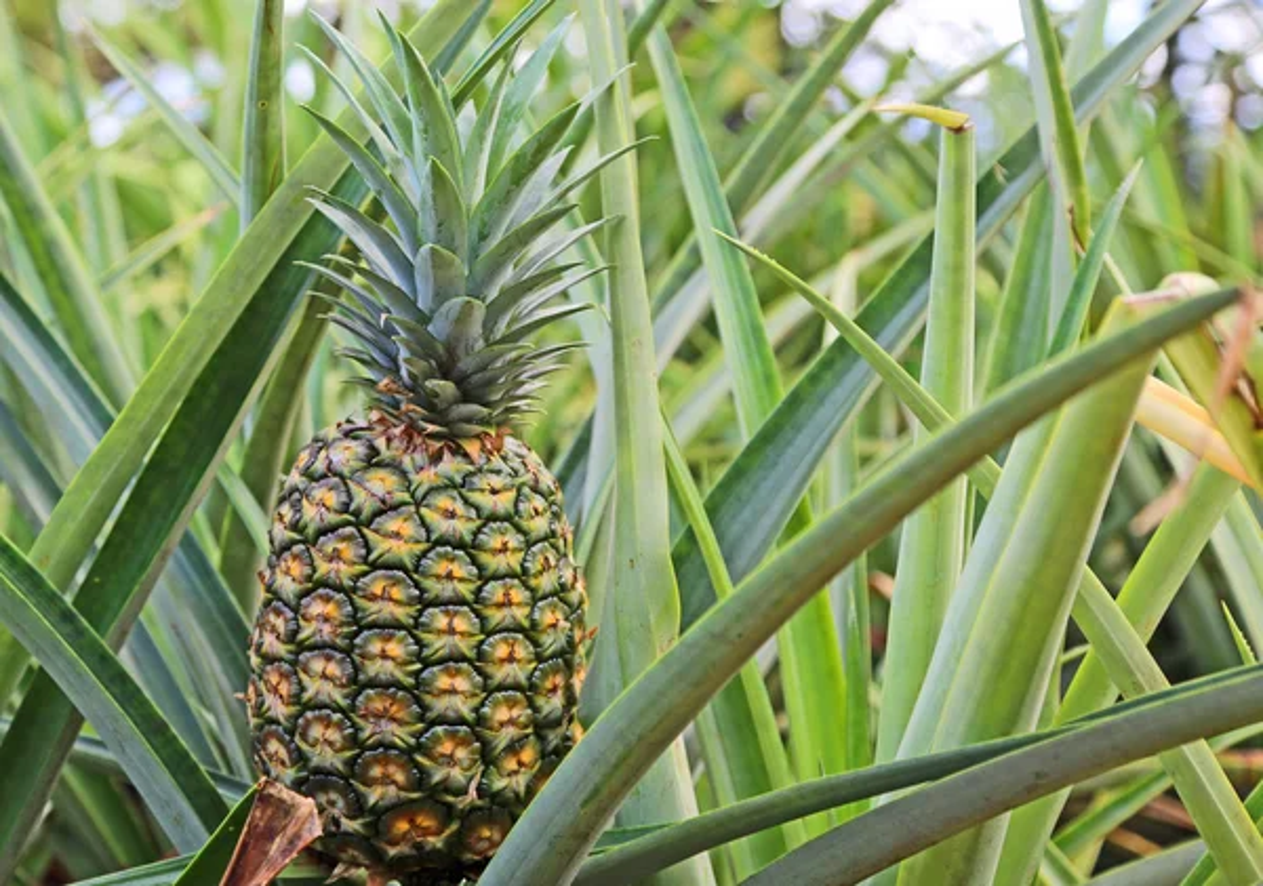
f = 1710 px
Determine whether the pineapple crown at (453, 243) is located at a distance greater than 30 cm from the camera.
Yes.
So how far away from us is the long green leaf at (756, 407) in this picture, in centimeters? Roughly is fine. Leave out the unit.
79
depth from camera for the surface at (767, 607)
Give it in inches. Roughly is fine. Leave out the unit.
21
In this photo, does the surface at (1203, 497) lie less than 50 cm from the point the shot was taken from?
No.
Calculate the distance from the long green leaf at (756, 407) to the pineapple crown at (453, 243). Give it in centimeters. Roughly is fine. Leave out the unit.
17
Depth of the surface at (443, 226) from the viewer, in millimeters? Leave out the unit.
706
